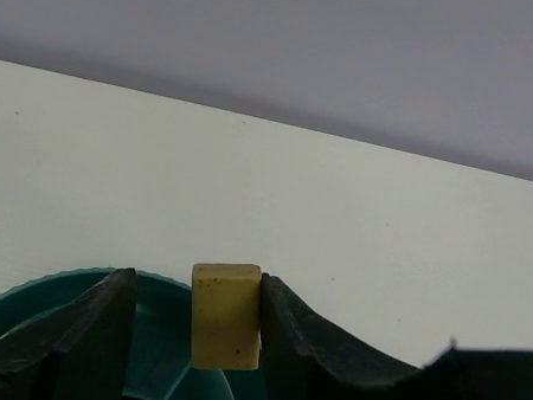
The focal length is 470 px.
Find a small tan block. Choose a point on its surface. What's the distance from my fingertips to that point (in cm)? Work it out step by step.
Where the fingertips would meet: pixel (194, 284), depth ≈ 14.9 cm
Small tan block: pixel (225, 288), depth ≈ 13.7 cm
Ahead = object depth − fingertip depth = 13.7 − 14.9 = -1.2 cm
Right of the fingertips ≈ 1.0 cm
Down from the fingertips ≈ 0.0 cm
Total distance = √(ahead² + right² + down²) = √((-1.2)² + 1.0² + 0.0²) = 1.6 cm
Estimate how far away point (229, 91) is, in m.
0.32
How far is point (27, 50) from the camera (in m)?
0.29
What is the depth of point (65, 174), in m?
0.28
